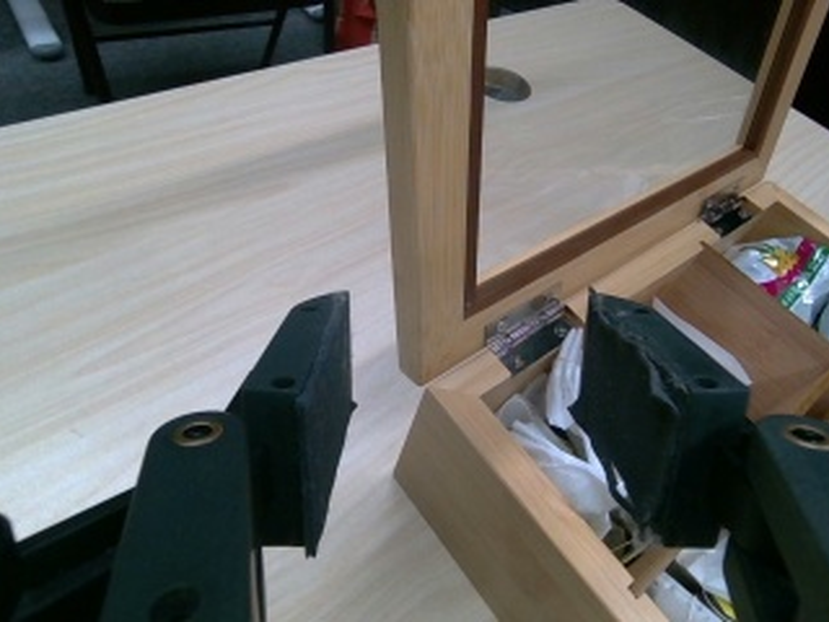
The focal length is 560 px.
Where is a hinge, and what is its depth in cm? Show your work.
Location: (529, 330)
Endpoints: (517, 308), (542, 354)
Size in the image = √((542 - 517)² + (354 - 308)²) = 52 px
True size ≈ 1.8 cm
Distance from the camera = focal length · true size / size in the image = 560 · 1.8 / 52 = 19.4 cm
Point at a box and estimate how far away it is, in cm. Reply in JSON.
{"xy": [638, 252], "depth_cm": 23.3}
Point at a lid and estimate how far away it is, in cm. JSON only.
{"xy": [444, 304], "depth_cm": 16.7}
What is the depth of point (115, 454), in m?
0.219
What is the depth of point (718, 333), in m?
0.240
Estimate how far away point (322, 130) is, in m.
0.366
